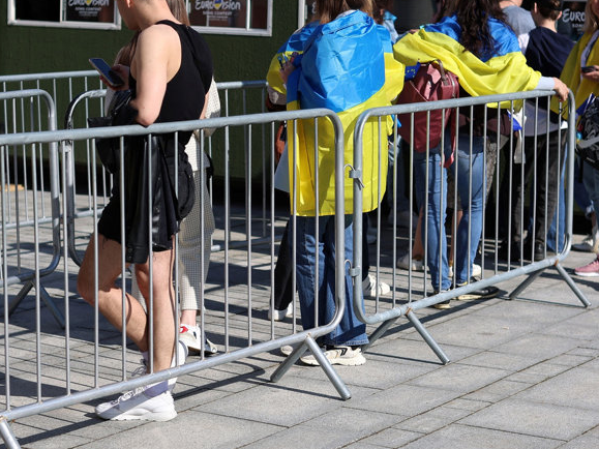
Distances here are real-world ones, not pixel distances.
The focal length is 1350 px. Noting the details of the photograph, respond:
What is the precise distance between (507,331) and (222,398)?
194 centimetres

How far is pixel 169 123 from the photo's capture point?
5.32 meters

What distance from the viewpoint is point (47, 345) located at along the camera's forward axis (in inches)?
271

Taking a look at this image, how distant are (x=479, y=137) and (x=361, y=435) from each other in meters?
2.89

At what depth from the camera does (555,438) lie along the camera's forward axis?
5.40m

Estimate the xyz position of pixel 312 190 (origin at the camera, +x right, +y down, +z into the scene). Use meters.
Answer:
(0.06, -0.15, 6.23)

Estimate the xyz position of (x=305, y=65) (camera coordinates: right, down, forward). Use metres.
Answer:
(0.03, -0.74, 6.32)

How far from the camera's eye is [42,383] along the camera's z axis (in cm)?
613

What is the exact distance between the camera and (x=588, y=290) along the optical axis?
822cm

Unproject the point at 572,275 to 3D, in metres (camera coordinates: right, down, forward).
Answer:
(1.72, 0.32, 8.64)

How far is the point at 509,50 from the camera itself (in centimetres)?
778

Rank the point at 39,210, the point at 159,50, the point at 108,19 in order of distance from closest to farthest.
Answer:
the point at 159,50 → the point at 39,210 → the point at 108,19

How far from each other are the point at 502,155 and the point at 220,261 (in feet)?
7.19

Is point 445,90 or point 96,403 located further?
point 445,90

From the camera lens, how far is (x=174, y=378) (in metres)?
5.50

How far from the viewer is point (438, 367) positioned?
650 centimetres

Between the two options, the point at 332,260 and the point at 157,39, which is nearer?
the point at 157,39

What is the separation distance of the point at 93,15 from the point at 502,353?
6224 mm

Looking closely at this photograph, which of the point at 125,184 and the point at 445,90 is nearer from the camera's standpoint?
the point at 125,184

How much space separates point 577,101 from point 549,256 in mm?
1307

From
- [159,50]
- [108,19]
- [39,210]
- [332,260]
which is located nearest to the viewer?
[159,50]

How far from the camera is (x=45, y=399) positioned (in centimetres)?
509

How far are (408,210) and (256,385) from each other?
3936mm
